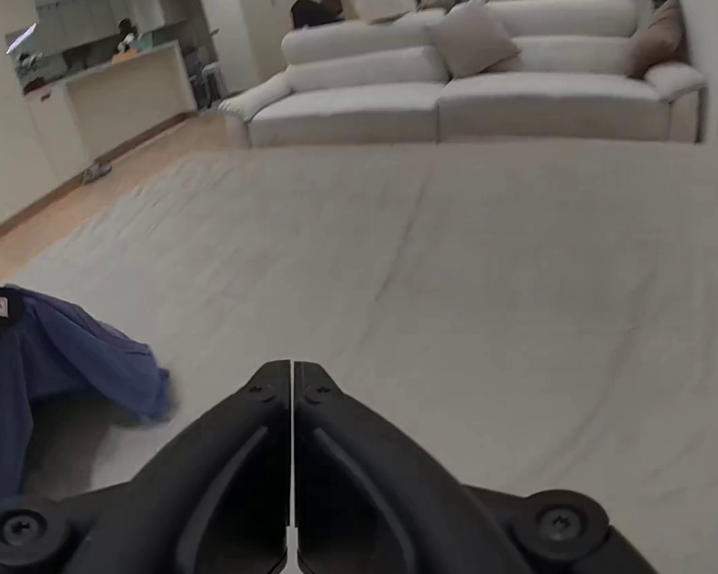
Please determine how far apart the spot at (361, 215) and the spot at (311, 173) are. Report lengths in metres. 0.272 metres.
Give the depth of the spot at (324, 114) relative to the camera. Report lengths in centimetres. 191.7 centimetres.
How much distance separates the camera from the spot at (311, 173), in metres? 0.903 metres.
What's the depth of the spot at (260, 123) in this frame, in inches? 82.2 inches.
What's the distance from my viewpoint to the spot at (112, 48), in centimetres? 474.6 centimetres.
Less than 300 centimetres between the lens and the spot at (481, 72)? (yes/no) Yes.
